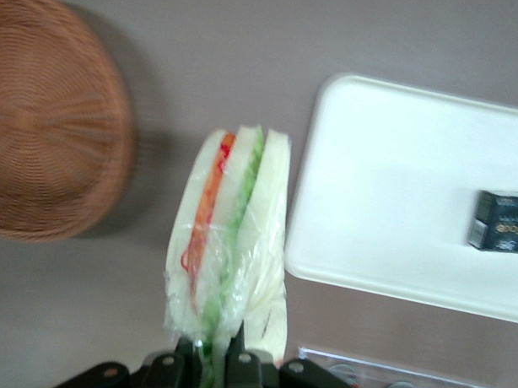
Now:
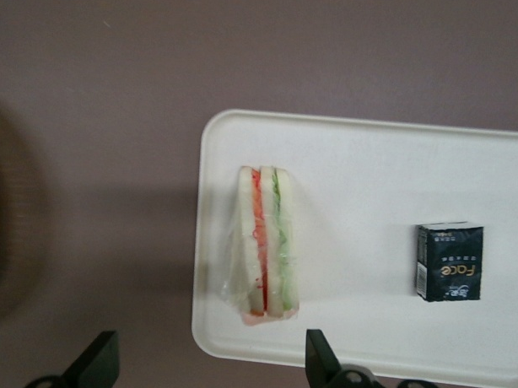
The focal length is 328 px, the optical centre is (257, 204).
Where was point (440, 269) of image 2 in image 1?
[497, 227]
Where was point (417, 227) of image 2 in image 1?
[482, 192]
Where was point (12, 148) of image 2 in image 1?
[145, 84]
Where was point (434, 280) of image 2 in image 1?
[489, 235]
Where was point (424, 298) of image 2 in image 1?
[477, 247]
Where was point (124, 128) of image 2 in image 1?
[250, 79]
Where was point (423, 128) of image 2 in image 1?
[508, 110]
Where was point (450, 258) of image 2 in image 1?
[507, 219]
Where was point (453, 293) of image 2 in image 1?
[502, 246]
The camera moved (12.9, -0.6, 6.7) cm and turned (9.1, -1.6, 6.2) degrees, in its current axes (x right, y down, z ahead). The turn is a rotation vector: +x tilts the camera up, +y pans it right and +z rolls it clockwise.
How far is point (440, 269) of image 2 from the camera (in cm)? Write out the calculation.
In image 1: (497, 227)
Lens distortion: small
Corrected for the turn = (497, 227) rotated by (-9.1, 1.6, -6.2) degrees = (520, 253)
Shift in x = 520 - 440 = 80 px
Pixels from centre = 520 - 257 = 263 px
Depth = (focal length * move right - pixels from centre * move ahead) / shift = (328 * 12.9 - 263 * 6.7) / 80 = (4231.2 - 1762.1) / 80 = 2469.1 / 80 = 30.9 cm
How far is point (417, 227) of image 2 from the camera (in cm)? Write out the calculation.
In image 1: (482, 192)
Lens distortion: small
Corrected for the turn = (482, 192) rotated by (-9.1, 1.6, -6.2) degrees = (496, 219)
Shift in x = 496 - 417 = 79 px
Pixels from centre = 496 - 257 = 239 px
Depth = (focal length * move right - pixels from centre * move ahead) / shift = (328 * 12.9 - 239 * 6.7) / 79 = (4231.2 - 1601.3) / 79 = 2629.9 / 79 = 33.3 cm
